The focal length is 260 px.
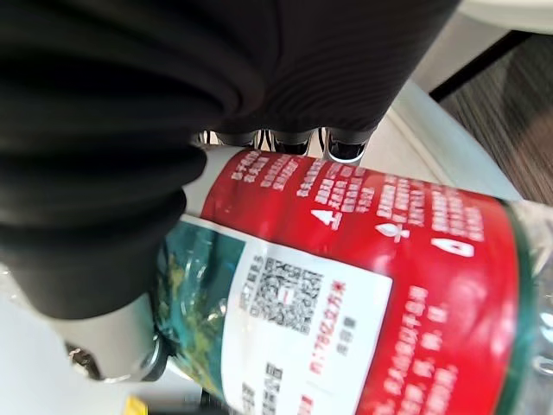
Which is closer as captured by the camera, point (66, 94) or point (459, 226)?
point (66, 94)

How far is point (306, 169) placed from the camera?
0.083m

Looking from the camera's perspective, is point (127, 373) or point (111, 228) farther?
point (127, 373)

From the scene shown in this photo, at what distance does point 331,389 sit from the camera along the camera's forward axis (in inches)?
2.41

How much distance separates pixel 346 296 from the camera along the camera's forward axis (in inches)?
2.51

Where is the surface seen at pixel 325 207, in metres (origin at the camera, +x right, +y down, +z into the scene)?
(0.016, -0.003, 0.075)

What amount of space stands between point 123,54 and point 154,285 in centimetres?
6.1

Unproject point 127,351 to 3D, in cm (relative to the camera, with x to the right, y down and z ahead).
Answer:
(-4.0, 3.8, 7.4)

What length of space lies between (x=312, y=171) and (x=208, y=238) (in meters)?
0.038

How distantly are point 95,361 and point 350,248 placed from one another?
77 millimetres

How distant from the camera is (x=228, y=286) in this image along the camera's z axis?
7.1 centimetres

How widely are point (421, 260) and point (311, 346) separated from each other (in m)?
0.034

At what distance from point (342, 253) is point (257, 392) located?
0.043m

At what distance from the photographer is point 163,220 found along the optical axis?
62mm

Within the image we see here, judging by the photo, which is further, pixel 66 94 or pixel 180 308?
pixel 180 308

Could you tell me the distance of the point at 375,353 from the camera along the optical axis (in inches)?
2.36

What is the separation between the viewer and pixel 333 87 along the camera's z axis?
0.063 meters

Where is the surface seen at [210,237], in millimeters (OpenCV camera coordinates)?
(-17, 6, 75)

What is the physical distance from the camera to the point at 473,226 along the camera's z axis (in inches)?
2.66

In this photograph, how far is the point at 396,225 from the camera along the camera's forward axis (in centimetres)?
7.0
